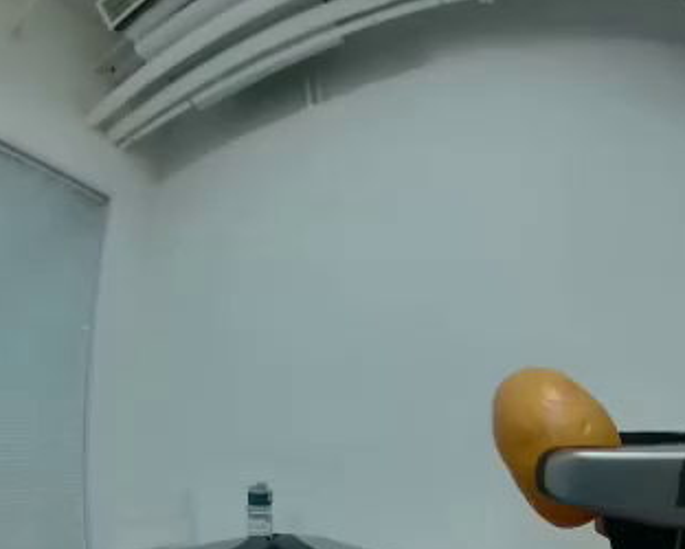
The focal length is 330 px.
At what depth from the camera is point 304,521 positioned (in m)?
0.955

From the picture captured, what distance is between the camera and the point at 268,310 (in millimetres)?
1361

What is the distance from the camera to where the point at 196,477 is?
3.792 ft

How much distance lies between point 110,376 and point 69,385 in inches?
9.38

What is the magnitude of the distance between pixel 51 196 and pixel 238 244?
105.5 cm

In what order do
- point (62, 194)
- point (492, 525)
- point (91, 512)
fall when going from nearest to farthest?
point (492, 525)
point (91, 512)
point (62, 194)

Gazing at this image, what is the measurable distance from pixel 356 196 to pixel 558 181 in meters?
0.732

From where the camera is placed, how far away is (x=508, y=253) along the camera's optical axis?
3.493 ft

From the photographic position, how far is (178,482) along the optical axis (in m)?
1.165

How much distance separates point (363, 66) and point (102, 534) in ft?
8.894

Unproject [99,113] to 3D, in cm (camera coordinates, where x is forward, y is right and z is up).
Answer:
(165.1, -136.0, 105.6)

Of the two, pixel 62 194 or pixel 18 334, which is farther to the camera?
pixel 62 194

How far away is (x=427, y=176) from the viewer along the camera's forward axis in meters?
1.303

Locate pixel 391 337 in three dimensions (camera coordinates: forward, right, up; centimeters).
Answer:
(112.1, 17.0, -20.7)

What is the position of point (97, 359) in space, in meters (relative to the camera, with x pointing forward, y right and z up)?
(1.349, -1.232, -0.375)

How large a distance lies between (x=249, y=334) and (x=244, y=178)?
0.868 metres

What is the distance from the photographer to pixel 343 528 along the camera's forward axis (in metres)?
0.897

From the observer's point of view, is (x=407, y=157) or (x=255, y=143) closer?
(x=407, y=157)

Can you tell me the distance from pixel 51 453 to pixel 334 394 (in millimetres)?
1312

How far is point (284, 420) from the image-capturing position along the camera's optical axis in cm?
114.6

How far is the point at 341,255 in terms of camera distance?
4.344 ft

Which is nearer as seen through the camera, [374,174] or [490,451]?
[490,451]

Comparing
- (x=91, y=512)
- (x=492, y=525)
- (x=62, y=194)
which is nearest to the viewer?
(x=492, y=525)
